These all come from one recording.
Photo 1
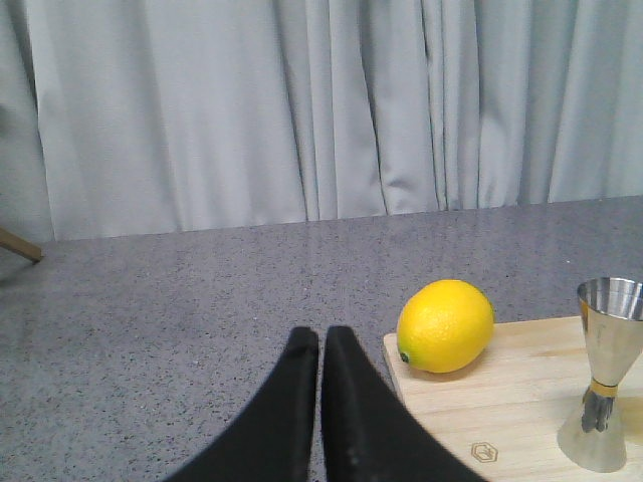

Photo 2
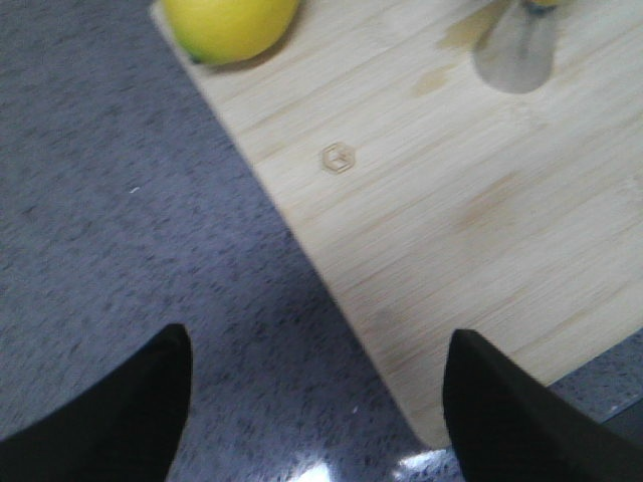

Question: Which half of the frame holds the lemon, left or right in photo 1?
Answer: Right

